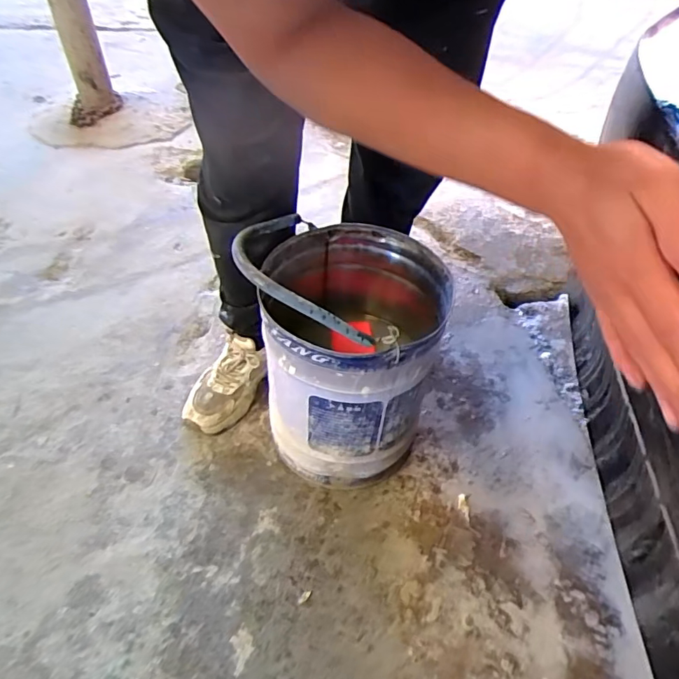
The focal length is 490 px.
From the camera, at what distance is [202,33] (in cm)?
52.9

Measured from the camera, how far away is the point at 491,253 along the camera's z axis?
4.302ft

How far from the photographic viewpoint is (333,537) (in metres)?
0.77

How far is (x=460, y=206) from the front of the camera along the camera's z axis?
1.42m

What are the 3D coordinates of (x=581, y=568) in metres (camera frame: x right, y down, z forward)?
(0.376, 0.357, 0.767)

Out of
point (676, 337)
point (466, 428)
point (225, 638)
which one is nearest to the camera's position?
point (676, 337)

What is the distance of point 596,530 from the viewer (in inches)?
31.95

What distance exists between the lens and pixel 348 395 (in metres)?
0.63

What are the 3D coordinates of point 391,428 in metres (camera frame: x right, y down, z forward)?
(0.077, 0.131, 0.727)

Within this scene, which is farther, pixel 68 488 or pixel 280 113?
pixel 68 488

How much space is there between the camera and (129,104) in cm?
186.9

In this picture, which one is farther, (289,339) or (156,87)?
(156,87)

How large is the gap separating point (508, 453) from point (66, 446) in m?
0.76

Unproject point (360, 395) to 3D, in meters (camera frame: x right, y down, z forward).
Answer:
(0.027, 0.072, 0.636)

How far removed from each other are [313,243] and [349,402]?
270 mm

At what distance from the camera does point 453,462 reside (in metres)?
0.88

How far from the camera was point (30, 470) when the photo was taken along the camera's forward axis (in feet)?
2.56

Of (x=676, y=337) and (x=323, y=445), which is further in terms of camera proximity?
(x=323, y=445)

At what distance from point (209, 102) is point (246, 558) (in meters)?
0.62

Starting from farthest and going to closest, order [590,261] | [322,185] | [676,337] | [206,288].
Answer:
[322,185]
[206,288]
[590,261]
[676,337]

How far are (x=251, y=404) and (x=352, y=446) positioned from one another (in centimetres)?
26.9

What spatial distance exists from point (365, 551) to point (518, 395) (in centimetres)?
45.3

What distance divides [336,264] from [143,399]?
43.8cm
